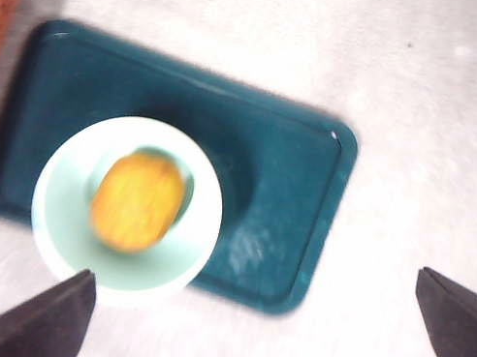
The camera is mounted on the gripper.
In the left-right direction, the orange-brown fruit at x=137, y=200 is displaced from the claw by 80 millimetres to the left.
To grasp the mint-green bowl at x=64, y=237, the jaws have to slide left.
